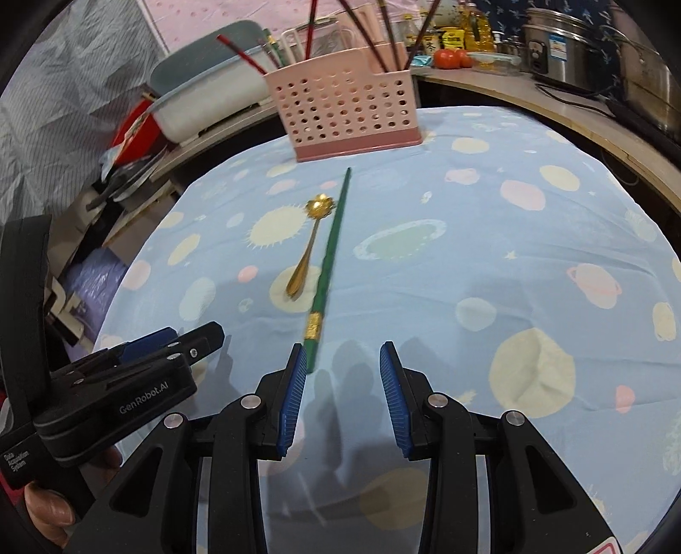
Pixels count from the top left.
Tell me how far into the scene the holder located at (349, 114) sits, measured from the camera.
Roughly 285 mm.
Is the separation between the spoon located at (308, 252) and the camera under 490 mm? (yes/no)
Yes.
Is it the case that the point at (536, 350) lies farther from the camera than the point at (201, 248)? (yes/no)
No.
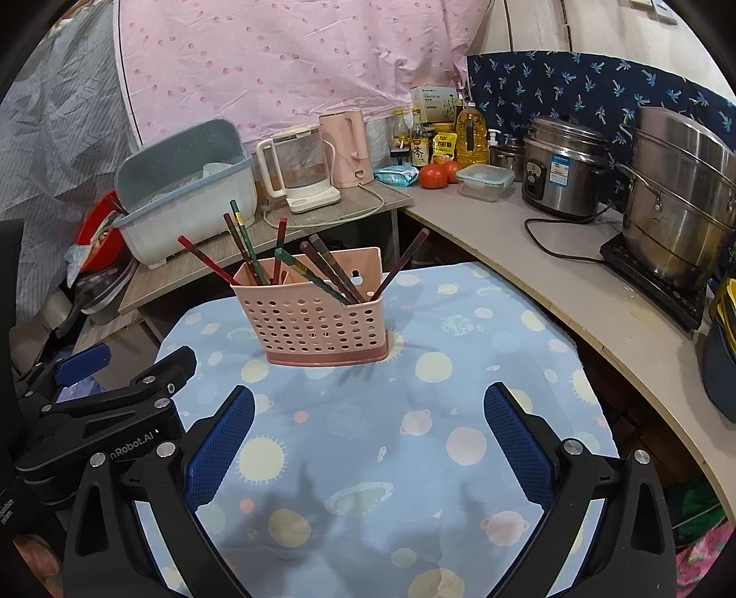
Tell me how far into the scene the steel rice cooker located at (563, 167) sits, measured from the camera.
Roughly 511 mm.
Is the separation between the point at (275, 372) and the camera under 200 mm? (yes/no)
No.
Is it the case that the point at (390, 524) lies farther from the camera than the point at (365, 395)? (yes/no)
No.
